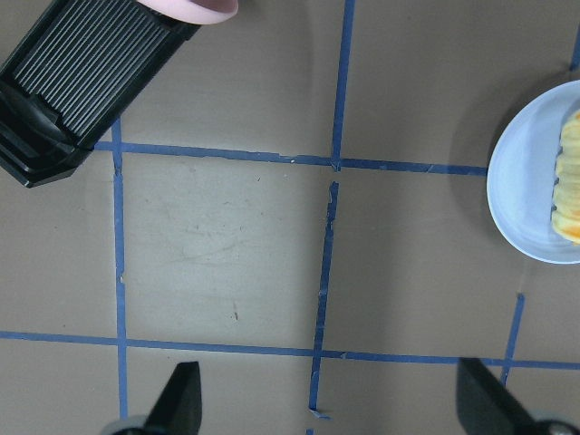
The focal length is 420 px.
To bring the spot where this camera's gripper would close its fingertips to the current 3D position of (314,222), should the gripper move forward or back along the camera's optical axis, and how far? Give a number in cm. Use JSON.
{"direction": "forward", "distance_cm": 32.0}

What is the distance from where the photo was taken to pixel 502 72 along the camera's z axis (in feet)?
1.450

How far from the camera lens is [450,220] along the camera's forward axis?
1.579 feet

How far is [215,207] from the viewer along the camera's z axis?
18.68 inches

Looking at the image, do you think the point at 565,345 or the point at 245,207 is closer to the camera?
the point at 245,207

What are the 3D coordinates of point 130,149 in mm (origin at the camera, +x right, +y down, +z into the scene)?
(-175, -75, 456)

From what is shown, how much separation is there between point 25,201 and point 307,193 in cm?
31.5

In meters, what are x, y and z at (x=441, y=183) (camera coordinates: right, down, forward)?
(0.167, -0.040, 0.470)

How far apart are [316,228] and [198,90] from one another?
0.651 ft

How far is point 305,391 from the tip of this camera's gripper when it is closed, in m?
0.407

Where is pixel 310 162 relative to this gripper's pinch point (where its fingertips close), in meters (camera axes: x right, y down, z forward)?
(0.007, -0.120, 0.303)

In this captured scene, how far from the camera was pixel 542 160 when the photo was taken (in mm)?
461

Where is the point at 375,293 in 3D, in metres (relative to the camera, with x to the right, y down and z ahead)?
(0.099, 0.088, 0.502)

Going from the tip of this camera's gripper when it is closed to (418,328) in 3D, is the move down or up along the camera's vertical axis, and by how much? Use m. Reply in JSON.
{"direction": "down", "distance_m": 0.076}

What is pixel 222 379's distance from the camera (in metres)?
0.529

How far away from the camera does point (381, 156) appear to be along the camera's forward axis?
1.517 ft

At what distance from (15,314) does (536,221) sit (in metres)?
0.619

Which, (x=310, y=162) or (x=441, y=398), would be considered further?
(x=441, y=398)

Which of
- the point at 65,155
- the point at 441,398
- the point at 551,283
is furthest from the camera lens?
the point at 441,398

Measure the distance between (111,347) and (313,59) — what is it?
41.3cm

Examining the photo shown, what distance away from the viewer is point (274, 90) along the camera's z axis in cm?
44.4

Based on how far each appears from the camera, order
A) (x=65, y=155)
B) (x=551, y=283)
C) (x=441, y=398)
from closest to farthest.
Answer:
(x=65, y=155) < (x=551, y=283) < (x=441, y=398)

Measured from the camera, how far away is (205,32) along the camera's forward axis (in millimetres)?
428

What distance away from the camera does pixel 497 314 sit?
511 millimetres

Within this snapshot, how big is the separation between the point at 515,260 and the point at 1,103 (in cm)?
58.0

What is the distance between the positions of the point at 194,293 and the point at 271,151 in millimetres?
191

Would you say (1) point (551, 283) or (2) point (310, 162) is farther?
(1) point (551, 283)
